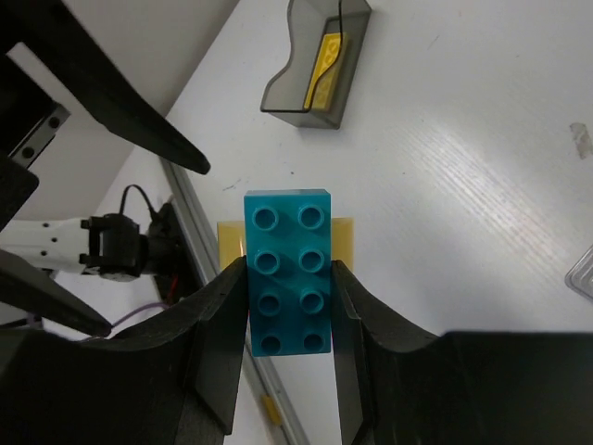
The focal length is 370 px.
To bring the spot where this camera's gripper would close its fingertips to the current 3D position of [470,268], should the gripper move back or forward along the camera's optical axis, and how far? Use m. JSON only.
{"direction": "forward", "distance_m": 0.170}

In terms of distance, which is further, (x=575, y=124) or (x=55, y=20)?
(x=575, y=124)

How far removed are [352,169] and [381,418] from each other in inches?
14.45

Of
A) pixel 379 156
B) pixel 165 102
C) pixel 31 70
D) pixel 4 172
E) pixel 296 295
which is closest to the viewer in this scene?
pixel 296 295

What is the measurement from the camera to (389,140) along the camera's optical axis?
39.0 centimetres

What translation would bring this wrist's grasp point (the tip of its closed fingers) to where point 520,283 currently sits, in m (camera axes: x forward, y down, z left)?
(0.144, 0.032, -0.181)

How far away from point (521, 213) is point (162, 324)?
307 mm

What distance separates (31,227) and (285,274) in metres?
0.44

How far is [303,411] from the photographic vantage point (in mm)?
403

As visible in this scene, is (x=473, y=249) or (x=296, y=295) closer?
(x=296, y=295)

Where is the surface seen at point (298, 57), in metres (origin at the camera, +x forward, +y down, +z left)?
(0.455, -0.203, 0.007)

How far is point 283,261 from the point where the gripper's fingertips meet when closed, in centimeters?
1.9

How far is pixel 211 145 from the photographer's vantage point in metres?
0.59

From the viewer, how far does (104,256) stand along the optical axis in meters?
0.47

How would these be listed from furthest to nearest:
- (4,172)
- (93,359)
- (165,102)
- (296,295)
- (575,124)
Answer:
(165,102), (575,124), (4,172), (296,295), (93,359)

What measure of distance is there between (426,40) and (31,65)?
0.58m

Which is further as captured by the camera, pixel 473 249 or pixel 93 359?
pixel 473 249

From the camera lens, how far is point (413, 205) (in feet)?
1.18

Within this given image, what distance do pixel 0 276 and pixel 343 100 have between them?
37.5 cm

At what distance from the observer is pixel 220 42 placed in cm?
63.0

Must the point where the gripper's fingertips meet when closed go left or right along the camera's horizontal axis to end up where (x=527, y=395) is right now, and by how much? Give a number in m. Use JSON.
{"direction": "right", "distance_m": 0.025}

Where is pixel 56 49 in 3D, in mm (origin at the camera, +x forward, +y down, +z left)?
(140, -66, 97)

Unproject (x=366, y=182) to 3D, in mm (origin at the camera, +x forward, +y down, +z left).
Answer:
(400, -41, -68)

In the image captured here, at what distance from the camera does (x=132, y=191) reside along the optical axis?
0.72m

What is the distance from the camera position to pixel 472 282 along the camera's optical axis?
0.32 meters

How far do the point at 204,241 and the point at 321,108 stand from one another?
0.926ft

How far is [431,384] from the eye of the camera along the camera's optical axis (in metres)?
0.04
